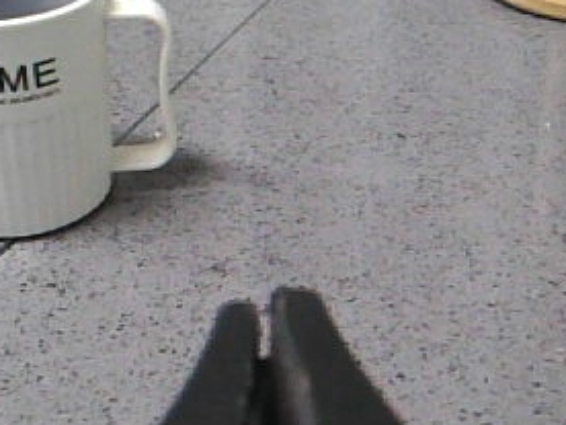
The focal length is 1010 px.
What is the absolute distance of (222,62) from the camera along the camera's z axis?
0.548m

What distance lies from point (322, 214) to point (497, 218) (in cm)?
7.3

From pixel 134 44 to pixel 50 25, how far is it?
0.685ft

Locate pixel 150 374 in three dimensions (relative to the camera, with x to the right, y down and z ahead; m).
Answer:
(-0.045, 0.054, 0.347)

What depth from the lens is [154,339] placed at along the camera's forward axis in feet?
1.187

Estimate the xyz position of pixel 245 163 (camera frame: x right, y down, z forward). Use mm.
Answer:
(-17, -22, 461)

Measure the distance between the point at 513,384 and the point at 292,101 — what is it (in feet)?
0.699

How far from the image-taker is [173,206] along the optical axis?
431 mm

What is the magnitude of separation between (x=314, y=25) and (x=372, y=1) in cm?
5.6

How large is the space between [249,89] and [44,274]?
0.175 metres

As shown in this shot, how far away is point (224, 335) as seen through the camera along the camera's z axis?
0.342 feet

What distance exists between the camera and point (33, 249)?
40.4 centimetres

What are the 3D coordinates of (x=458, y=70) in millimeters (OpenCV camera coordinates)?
(95, -77, 546)

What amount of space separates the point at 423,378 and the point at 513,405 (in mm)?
30

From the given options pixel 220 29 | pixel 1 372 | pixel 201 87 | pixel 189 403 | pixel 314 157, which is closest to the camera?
pixel 189 403

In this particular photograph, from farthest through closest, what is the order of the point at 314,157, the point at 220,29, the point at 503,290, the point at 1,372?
the point at 220,29 > the point at 314,157 > the point at 503,290 > the point at 1,372

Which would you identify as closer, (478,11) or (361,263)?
(361,263)

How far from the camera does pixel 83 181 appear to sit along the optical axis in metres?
0.408

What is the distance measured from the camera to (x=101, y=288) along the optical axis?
1.262ft

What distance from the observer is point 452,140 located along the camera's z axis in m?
0.483

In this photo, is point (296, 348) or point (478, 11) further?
point (478, 11)

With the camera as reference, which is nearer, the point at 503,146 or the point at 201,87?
the point at 503,146

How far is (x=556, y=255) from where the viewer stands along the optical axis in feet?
1.340
